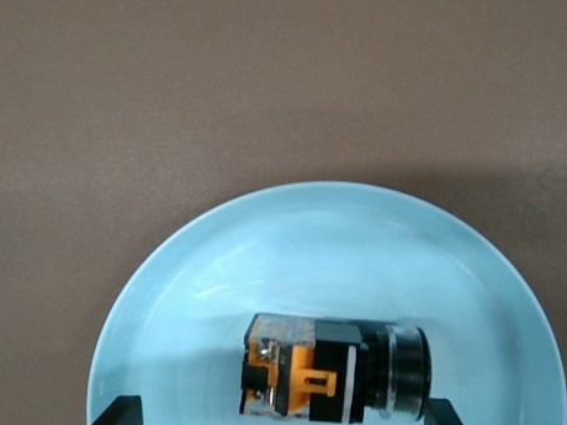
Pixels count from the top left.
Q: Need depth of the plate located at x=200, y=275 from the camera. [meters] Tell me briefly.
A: The plate located at x=200, y=275 sits 0.191 meters from the camera.
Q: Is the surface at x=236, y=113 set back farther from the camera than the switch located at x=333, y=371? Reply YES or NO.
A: YES.
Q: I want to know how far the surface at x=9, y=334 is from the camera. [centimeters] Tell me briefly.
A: The camera is separated from the surface at x=9, y=334 by 20.6 centimeters.
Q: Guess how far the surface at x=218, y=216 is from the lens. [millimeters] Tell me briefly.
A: The surface at x=218, y=216 lies at roughly 183 millimeters from the camera.
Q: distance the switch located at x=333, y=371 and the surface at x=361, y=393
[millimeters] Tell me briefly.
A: The straight-line distance between the switch located at x=333, y=371 and the surface at x=361, y=393 is 13 millimeters.
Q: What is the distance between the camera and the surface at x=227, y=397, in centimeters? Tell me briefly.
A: The surface at x=227, y=397 sits 19.5 centimeters from the camera.
